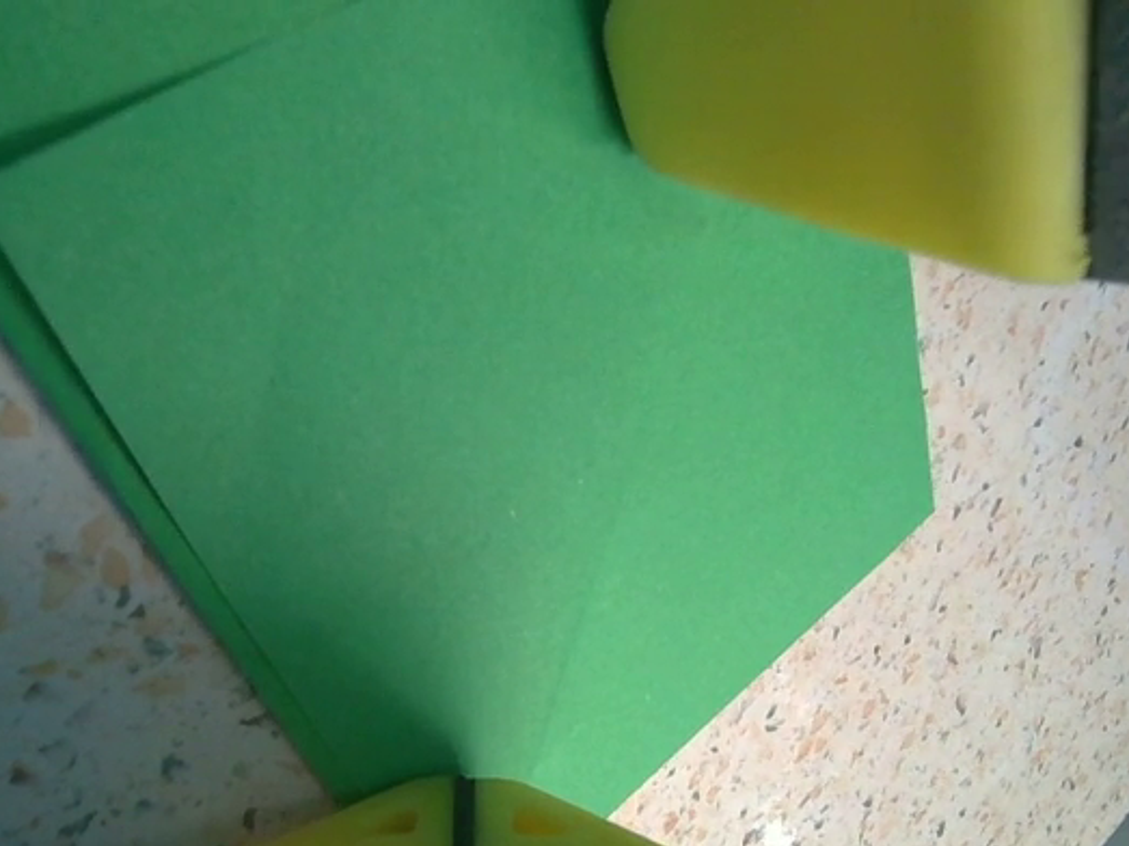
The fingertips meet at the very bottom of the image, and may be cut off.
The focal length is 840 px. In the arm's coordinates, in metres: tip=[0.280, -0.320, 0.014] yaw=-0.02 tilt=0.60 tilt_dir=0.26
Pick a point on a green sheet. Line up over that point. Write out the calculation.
Green sheet: at (508, 432)
Where the gripper would land: (453, 814)
Error right in the image: about 0.005 m
Error up in the image: about 0.043 m
Image right, in the arm's axes = (cos(yaw), sin(yaw)) = (cos(-0.02), sin(-0.02)) = (1.000, -0.020)
Image up, in the arm's axes = (-sin(yaw), cos(yaw)) = (0.020, 1.000)
Move = error right * image right + error up * image up = 0.005 * (1.000, -0.020) + 0.043 * (0.020, 1.000) = (0.006, 0.043) m
Target = tip + move = (0.280, -0.320) + (0.006, 0.043) = (0.286, -0.277) m
Distance to move = sqrt(0.006^2 + 0.043^2) = 0.043 m
Lined up before moving (within 0.02 m)? 0.043 >= 0.02, so no
